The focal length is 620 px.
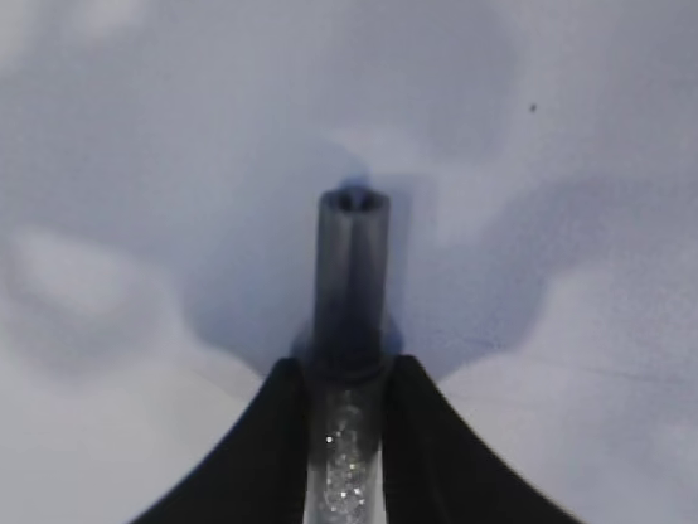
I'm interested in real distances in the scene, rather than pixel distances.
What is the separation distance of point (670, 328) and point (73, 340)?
113 millimetres

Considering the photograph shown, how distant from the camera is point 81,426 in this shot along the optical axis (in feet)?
0.434

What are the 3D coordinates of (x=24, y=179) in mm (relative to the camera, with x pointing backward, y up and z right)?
(-105, 14, -55)

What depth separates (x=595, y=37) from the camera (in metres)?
0.091

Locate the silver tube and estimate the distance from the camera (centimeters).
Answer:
(348, 282), 10.3 centimeters

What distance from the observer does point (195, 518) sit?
0.070 metres

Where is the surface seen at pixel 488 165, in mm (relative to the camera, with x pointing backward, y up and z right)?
(-101, 16, 23)

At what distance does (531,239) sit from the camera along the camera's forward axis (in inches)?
4.24

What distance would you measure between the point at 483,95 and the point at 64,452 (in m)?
0.114

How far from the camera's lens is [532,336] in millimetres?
118

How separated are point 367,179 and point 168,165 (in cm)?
3.3

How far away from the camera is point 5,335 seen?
0.121 metres

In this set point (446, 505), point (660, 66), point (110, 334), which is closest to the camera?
point (446, 505)

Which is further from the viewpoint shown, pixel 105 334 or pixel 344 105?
pixel 105 334

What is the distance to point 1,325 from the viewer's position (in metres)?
0.120

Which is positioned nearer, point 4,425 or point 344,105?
point 344,105

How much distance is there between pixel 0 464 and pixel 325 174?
10.1 cm

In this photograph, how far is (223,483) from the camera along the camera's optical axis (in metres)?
0.077
